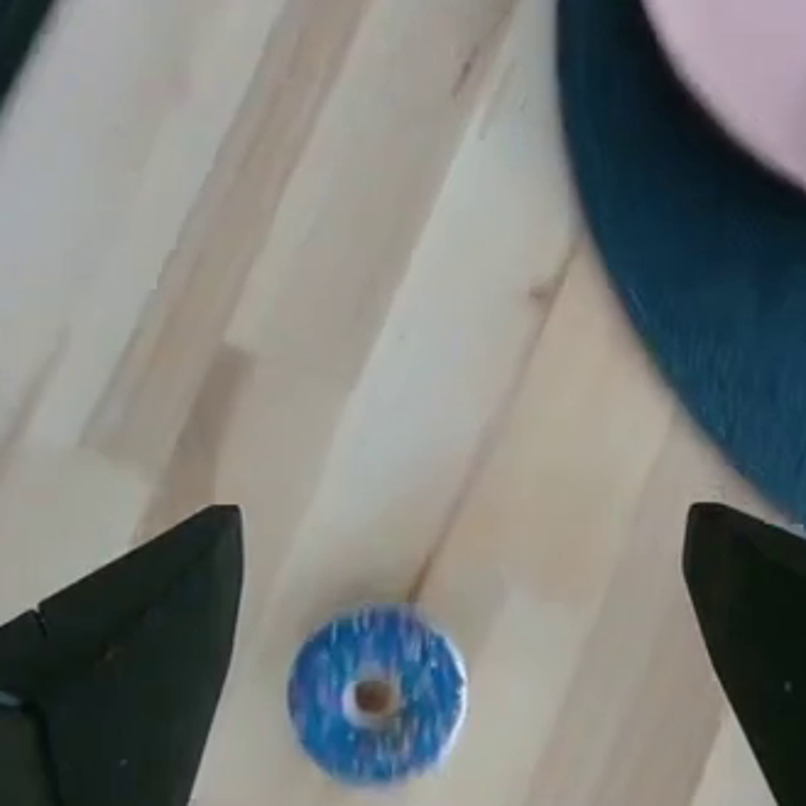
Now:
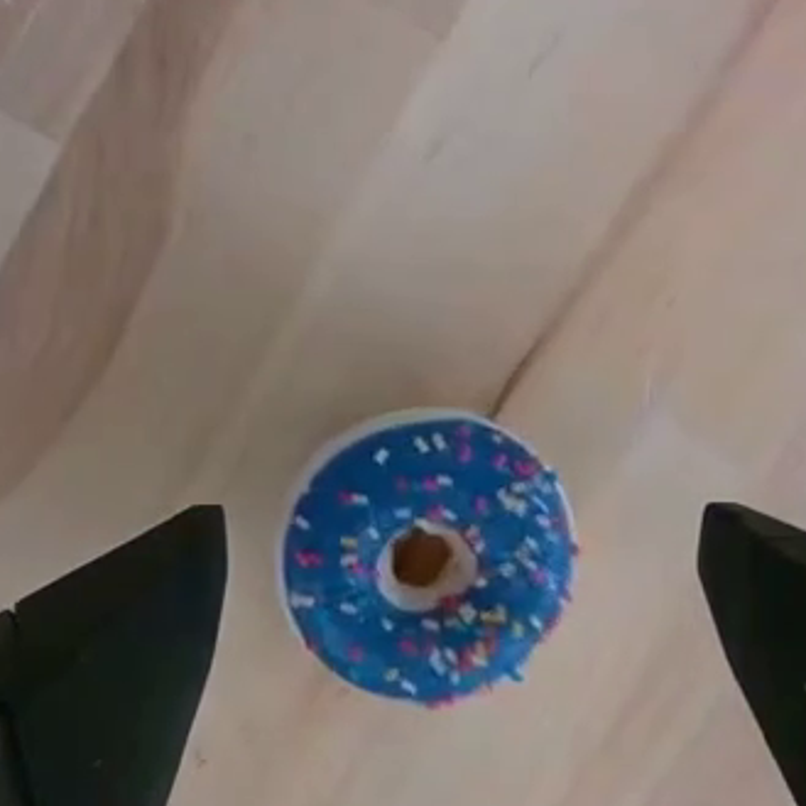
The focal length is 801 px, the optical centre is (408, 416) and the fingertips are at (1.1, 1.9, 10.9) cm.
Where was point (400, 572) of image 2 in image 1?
[358, 704]
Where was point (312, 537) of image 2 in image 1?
[304, 684]
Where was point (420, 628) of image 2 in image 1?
[370, 737]
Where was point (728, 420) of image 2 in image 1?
[561, 584]
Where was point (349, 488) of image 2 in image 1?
[326, 654]
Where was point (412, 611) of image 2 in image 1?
[366, 727]
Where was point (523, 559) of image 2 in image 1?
[429, 691]
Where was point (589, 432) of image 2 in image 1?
[471, 605]
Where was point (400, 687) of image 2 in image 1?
[360, 770]
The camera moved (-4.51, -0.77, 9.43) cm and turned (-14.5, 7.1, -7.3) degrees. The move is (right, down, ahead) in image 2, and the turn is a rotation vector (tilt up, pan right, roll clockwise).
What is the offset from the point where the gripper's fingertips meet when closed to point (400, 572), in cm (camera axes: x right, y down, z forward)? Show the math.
In image 1: (358, 704)
Lens distortion: small
With the camera's turn undone = (358, 704) rotated by (14.5, -7.1, 7.3) degrees = (240, 479)
Parallax in x = 240 − 400 = -160 px
Pixels from centre = 240 − 408 = -168 px
Depth = (focal length × move right − pixels from centre × move ahead) ÷ parallax = (801 × (-4.51) − (-168) × 9.43) ÷ (-160) = (-3612.51 − (-1584.24)) ÷ (-160) = -2028.27 ÷ (-160) = 12.7 cm
Right of the camera = (x − centre x) × depth ÷ focal length = (400 − 408) × 12.7 ÷ 801 = -0.1 cm
Down from the camera = (y − centre y) × depth ÷ focal length = (572 − 416) × 12.7 ÷ 801 = 2.5 cm
Offset = (right, down, depth) − fingertips = (-0.1, 2.5, 12.7) − (1.1, 1.9, 10.9) = (-1.2, 0.6, 1.8) cm
Is that point where the fingertips would close? maybe
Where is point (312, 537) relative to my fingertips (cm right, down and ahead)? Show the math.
In image 1: (304, 684)
Lens distortion: small
With the camera's turn undone = (304, 684) rotated by (14.5, -7.1, 7.3) degrees = (188, 455)
Parallax in x = 188 − 312 = -124 px
Pixels from centre = 188 − 408 = -220 px
Depth = (focal length × move right − pixels from centre × move ahead) ÷ parallax = (801 × (-4.51) − (-220) × 9.43) ÷ (-124) = (-3612.51 − (-2074.6)) ÷ (-124) = -1537.91 ÷ (-124) = 12.4 cm
Right of the camera = (x − centre x) × depth ÷ focal length = (312 − 408) × 12.4 ÷ 801 = -1.5 cm
Down from the camera = (y − centre y) × depth ÷ focal length = (537 − 416) × 12.4 ÷ 801 = 1.9 cm
Offset = (right, down, depth) − fingertips = (-1.5, 1.9, 12.4) − (1.1, 1.9, 10.9) = (-2.6, 0.0, 1.5) cm
Is that point where the fingertips would close? maybe
